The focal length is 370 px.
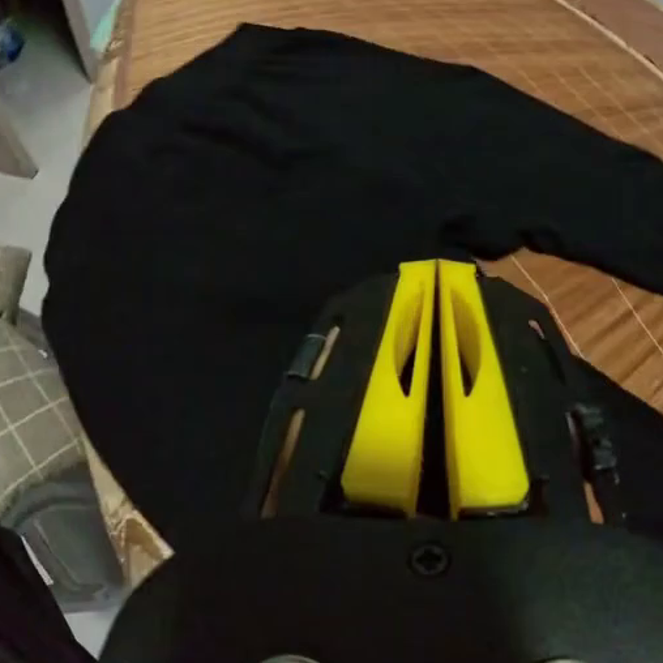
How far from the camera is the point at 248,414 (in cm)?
24.2

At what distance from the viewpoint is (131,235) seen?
0.294 meters

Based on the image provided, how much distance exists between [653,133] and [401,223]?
0.474 m

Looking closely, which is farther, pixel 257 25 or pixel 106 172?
pixel 257 25

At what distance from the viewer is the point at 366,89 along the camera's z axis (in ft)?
1.171

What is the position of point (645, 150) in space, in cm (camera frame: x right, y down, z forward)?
(41.4, -23.7, 33.0)

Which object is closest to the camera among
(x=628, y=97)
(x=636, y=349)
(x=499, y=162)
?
(x=636, y=349)

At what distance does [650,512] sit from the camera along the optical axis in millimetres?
193

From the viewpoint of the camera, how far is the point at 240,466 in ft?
0.760

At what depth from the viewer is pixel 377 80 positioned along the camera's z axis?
36.4 cm

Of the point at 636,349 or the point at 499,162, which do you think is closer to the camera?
the point at 636,349

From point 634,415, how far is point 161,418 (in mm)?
350

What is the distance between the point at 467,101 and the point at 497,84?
7.4cm

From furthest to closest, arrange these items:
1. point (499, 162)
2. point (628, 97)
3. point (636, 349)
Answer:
point (628, 97)
point (499, 162)
point (636, 349)

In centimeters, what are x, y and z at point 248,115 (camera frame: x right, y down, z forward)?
(-9.4, -21.0, 33.2)

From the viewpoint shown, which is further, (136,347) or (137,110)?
(137,110)

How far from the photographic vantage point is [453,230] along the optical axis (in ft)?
0.918

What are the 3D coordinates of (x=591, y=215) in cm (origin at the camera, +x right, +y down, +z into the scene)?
(25.6, -11.1, 29.1)

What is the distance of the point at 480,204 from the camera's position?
0.292 meters

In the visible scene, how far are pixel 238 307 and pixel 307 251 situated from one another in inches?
2.62

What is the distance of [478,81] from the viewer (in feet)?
1.203

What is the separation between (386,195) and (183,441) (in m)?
0.245

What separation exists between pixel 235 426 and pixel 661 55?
3.710 ft
